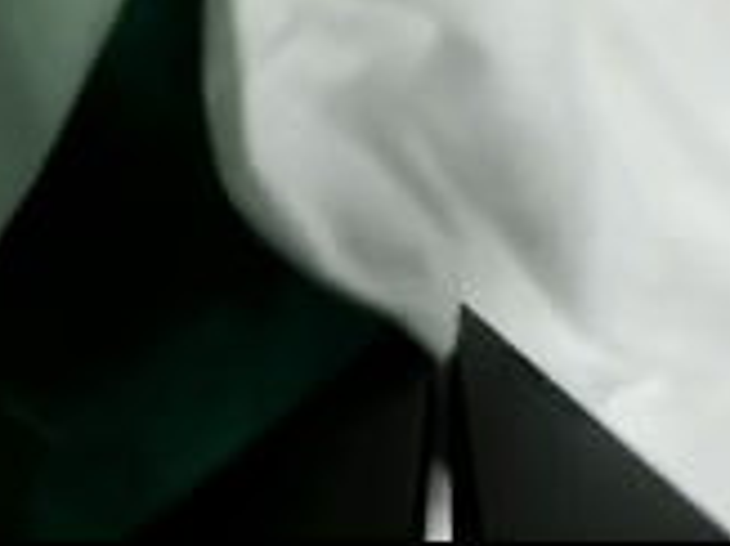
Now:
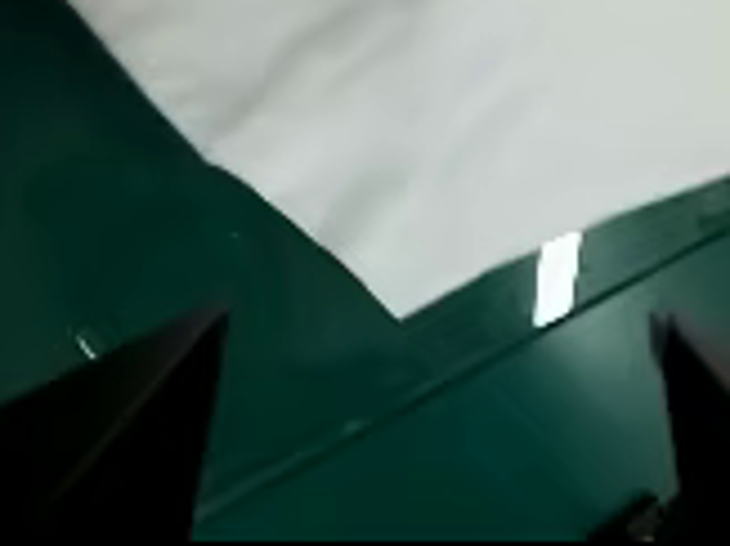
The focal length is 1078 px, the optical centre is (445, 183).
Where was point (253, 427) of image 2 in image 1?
out of view
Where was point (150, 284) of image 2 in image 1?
out of view
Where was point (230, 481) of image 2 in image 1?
out of view
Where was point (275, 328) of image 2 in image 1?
out of view
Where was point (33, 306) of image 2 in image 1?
out of view
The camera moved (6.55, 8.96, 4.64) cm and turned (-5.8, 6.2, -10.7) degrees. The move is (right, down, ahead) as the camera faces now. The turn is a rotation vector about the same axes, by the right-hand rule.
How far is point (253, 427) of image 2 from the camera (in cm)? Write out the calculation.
In image 1: out of view, so can't triangulate
Estimated depth ≈ 32.1 cm
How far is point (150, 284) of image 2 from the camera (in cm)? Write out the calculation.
In image 1: out of view, so can't triangulate
Estimated depth ≈ 27.6 cm
